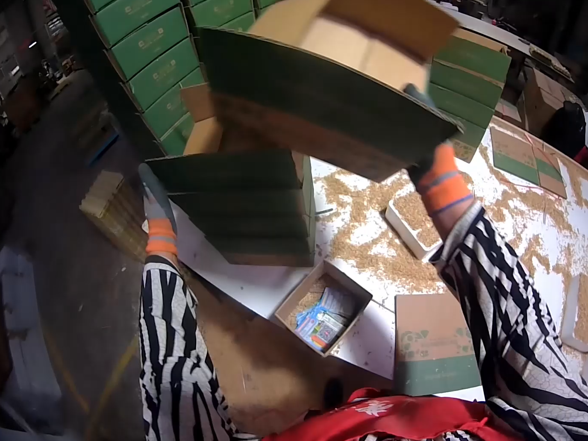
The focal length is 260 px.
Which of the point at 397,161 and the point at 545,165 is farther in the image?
the point at 545,165

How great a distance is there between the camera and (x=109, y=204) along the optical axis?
129.6 cm

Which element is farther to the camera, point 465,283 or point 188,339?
point 188,339

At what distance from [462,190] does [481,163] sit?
845 millimetres

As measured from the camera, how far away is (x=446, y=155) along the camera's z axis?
264 mm

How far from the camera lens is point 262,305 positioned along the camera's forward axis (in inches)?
27.00

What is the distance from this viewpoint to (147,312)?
31.3 cm

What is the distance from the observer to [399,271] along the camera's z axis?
2.260 ft

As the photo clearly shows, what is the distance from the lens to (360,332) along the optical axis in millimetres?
619

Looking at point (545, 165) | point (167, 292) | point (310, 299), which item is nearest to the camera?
point (167, 292)

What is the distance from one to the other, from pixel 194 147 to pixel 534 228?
1137 mm

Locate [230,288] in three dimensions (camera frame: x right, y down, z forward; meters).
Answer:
(-0.185, 0.195, 0.725)

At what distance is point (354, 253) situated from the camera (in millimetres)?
732

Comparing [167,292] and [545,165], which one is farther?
[545,165]

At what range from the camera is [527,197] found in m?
0.757

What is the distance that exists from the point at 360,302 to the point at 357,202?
358mm

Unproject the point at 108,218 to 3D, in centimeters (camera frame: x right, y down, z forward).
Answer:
(-116.8, -0.4, 135.0)

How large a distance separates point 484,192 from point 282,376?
1343mm

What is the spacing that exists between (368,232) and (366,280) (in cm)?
15.4

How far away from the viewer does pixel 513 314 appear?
0.685 feet

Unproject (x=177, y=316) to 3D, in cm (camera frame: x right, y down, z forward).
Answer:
(-16.6, 13.4, 32.9)

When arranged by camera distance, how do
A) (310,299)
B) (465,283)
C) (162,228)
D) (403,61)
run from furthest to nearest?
(310,299) → (162,228) → (403,61) → (465,283)

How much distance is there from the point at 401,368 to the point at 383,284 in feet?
0.790
